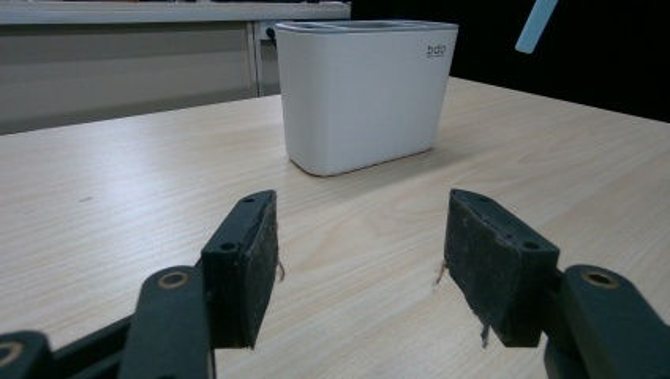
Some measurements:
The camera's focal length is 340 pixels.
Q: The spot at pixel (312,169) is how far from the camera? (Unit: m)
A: ~0.277 m.
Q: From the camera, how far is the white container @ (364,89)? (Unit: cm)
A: ~25.6 cm.
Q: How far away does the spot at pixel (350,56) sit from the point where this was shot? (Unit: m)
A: ~0.237 m.
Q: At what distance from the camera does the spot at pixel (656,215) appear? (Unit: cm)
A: ~24.1 cm.
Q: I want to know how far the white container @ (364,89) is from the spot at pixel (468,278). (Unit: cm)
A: ~19.2 cm.
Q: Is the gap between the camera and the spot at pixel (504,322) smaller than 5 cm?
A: No.
